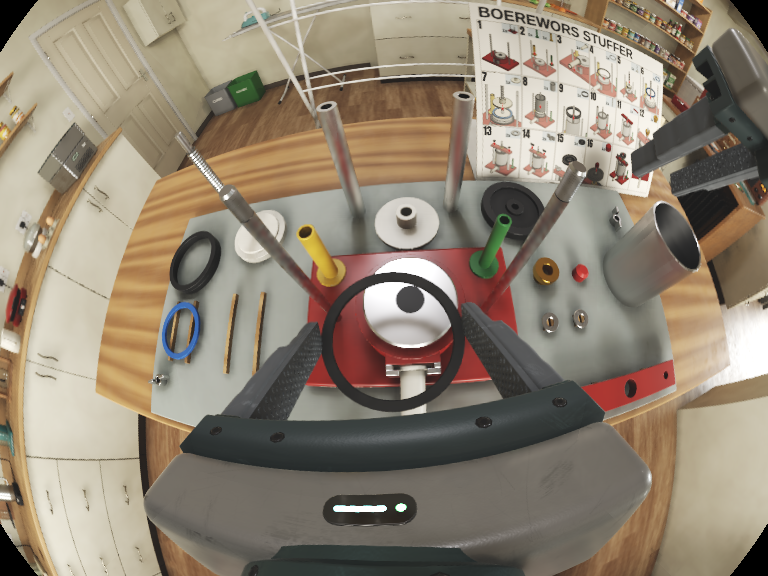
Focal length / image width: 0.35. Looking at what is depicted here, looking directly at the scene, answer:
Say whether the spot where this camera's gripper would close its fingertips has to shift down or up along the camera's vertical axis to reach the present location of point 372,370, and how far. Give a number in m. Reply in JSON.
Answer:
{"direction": "down", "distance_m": 0.060}

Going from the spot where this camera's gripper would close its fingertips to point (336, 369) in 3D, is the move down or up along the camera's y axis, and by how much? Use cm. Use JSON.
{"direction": "down", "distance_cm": 3.1}

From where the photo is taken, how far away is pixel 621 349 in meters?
0.269

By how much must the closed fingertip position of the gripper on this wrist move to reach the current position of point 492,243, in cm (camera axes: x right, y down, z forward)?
(10.7, -7.6, 5.6)

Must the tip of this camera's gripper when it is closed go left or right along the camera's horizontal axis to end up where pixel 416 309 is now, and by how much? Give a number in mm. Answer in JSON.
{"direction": "right", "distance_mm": 26}

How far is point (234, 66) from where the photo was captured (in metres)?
1.938

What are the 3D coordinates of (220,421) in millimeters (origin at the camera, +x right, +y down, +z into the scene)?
(-56, 46, 73)

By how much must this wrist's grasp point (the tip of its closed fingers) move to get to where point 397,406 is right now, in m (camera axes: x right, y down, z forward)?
(0.005, 0.055, -0.023)

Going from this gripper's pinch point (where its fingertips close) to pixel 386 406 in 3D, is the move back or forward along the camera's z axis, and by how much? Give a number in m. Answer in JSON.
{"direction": "back", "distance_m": 0.022}

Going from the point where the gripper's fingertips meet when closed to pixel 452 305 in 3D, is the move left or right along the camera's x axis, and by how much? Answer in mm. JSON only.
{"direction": "right", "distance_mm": 49}

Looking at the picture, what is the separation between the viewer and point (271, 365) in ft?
0.451

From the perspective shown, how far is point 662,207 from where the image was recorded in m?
0.212

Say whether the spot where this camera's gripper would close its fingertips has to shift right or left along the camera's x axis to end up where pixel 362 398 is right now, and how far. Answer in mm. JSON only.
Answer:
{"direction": "left", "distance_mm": 21}

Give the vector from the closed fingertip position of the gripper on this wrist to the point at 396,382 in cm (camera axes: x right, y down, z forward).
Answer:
(0.8, 7.1, 7.3)

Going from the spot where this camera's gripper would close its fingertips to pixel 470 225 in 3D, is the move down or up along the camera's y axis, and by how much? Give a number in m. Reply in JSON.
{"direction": "up", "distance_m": 0.119}

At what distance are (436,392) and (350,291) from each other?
0.104 metres

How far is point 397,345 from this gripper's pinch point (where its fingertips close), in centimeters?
4.5

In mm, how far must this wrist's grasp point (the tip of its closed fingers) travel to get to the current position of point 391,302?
56

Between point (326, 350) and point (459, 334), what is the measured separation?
0.103 m

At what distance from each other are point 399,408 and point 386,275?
0.106 m
